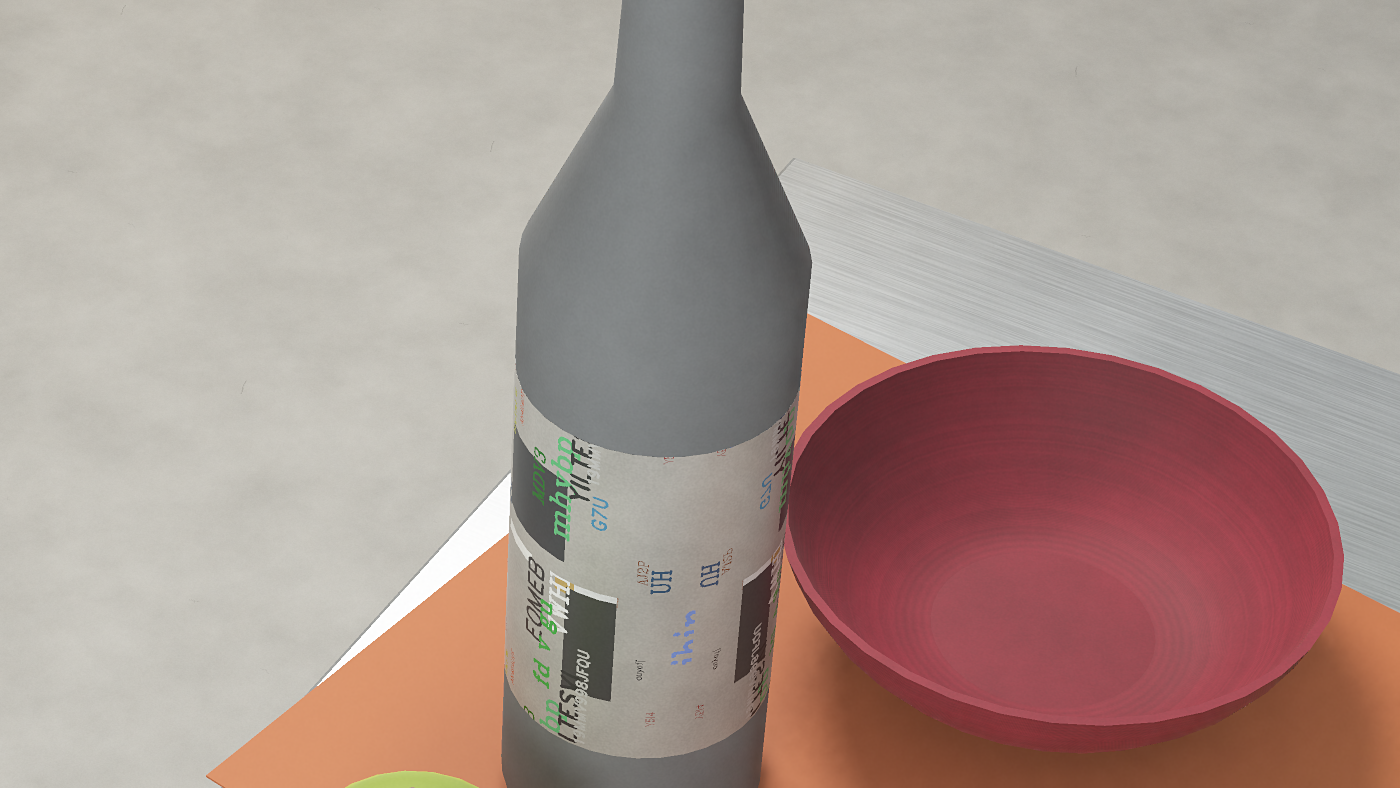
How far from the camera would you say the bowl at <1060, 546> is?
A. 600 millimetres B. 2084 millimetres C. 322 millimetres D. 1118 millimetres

D

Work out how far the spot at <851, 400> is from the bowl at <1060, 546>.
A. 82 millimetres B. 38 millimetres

A

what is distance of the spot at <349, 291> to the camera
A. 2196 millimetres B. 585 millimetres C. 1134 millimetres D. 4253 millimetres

A

